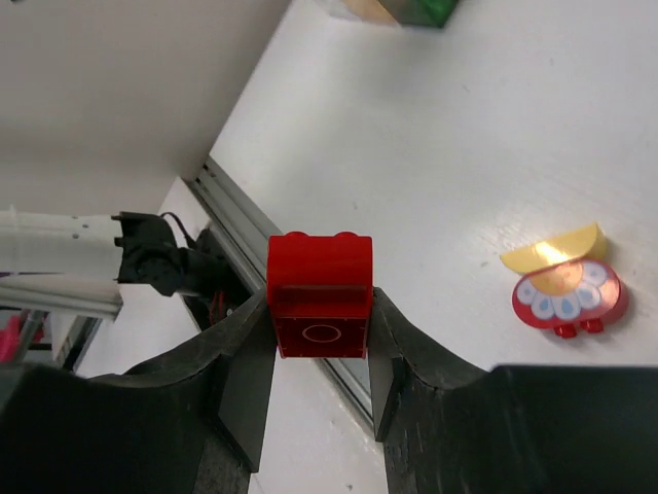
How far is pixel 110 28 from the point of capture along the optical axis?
1.996 feet

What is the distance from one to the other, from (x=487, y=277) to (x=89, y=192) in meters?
0.687

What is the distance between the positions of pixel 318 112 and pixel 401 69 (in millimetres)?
132

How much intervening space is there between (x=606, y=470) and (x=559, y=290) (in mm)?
256

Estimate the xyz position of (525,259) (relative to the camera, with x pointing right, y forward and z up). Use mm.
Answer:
(128, 275, -11)

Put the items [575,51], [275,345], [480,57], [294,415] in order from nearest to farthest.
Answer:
[275,345] → [575,51] → [480,57] → [294,415]

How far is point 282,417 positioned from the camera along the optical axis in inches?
16.69

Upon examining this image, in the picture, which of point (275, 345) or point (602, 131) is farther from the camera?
point (602, 131)

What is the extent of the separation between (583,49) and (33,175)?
0.767 m

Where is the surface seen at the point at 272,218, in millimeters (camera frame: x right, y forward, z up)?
(-87, 542, 34)

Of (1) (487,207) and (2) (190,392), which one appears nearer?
(2) (190,392)

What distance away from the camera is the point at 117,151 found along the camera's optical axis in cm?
69.7

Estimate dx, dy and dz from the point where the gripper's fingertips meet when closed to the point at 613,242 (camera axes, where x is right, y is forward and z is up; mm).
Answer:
(191, 120, 20)

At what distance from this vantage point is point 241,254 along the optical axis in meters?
0.571

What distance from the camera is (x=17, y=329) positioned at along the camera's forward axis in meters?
1.250

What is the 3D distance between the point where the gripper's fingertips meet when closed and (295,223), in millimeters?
362

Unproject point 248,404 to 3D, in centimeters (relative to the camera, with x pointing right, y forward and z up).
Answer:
(-2.2, 9.7, -3.9)

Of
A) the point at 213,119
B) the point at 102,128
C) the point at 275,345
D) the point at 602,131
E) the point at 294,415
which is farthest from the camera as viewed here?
the point at 213,119

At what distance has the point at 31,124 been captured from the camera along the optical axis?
613 mm

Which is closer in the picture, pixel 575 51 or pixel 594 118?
pixel 594 118

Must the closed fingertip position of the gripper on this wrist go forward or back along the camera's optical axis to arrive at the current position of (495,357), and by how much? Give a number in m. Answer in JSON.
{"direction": "forward", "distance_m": 0.151}

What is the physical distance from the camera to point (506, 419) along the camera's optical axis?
0.111 feet

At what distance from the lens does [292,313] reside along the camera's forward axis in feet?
0.435

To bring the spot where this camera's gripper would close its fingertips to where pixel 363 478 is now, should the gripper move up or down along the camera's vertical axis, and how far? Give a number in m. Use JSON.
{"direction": "down", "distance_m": 0.181}

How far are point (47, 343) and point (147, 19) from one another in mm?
1324

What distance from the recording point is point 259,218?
1.859 feet

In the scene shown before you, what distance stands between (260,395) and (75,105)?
70.4 cm
